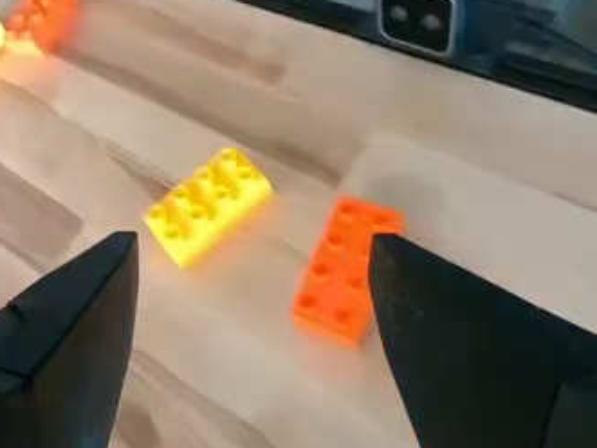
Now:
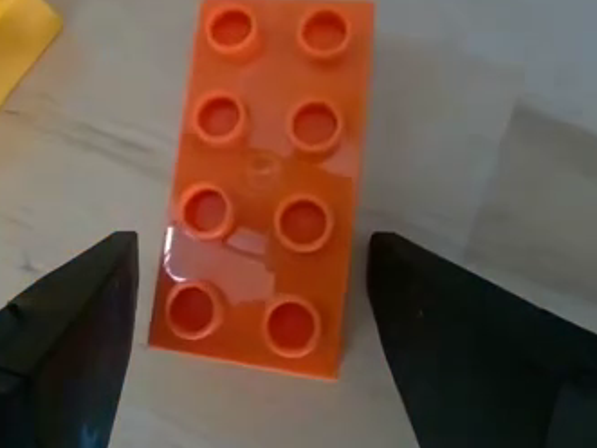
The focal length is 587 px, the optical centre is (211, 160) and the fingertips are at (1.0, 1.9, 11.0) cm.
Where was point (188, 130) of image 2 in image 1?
[323, 243]
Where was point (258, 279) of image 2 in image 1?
[335, 299]
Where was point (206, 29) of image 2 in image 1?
[338, 210]
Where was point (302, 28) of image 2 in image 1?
[372, 216]
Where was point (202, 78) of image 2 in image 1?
[332, 227]
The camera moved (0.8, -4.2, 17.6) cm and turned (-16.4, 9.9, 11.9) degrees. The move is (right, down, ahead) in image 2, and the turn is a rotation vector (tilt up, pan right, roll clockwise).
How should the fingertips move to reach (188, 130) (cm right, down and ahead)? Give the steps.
In image 1: (323, 243)
Lens distortion: small
With the camera's turn undone = (323, 243) rotated by (16.4, -9.9, -11.9) degrees = (218, 60)
Shift in y = 60 - 130 = -70 px
Pixels from centre = 60 - 160 = -100 px
Depth = (focal length * move down - pixels from centre * move ahead) / shift = (587 * (-4.2) - (-100) * 17.6) / (-70) = (-2465.4 - (-1760)) / (-70) = -705.4 / (-70) = 10.1 cm
Right of the camera = (x - centre x) * depth / focal length = (188 - 211) * 10.1 / 587 = -0.4 cm
Down from the camera = (y - centre y) * depth / focal length = (130 - 160) * 10.1 / 587 = -0.5 cm
From the fingertips = (right, down, depth) - fingertips = (-0.4, -0.5, 10.1) - (1.0, 1.9, 11.0) = (-1.4, -2.4, -0.9) cm
Would the fingertips close on that exact spot? no
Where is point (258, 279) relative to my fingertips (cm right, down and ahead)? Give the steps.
In image 1: (335, 299)
Lens distortion: small
With the camera's turn undone = (335, 299) rotated by (16.4, -9.9, -11.9) degrees = (238, 111)
Shift in y = 111 - 279 = -168 px
Pixels from centre = 111 - 160 = -49 px
Depth = (focal length * move down - pixels from centre * move ahead) / shift = (587 * (-4.2) - (-49) * 17.6) / (-168) = (-2465.4 - (-862.4)) / (-168) = -1603 / (-168) = 9.5 cm
Right of the camera = (x - centre x) * depth / focal length = (258 - 211) * 9.5 / 587 = 0.8 cm
Down from the camera = (y - centre y) * depth / focal length = (279 - 160) * 9.5 / 587 = 1.9 cm
From the fingertips = (right, down, depth) - fingertips = (0.8, 1.9, 9.5) - (1.0, 1.9, 11.0) = (-0.2, 0.0, -1.5) cm
Would the fingertips close on that exact spot? yes
